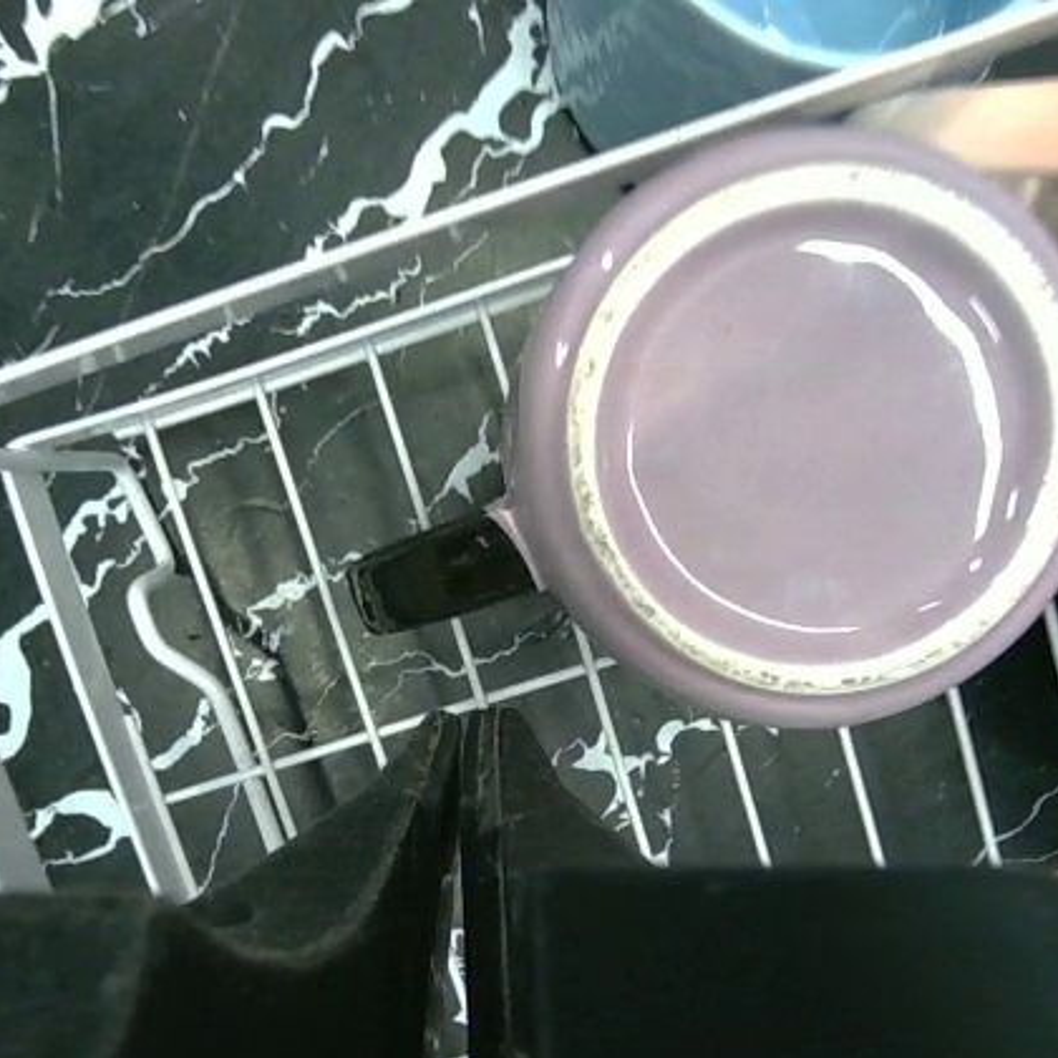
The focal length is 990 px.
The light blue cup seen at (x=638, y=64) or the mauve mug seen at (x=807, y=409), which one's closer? mauve mug
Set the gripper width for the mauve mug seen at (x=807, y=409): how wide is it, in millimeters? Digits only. 79
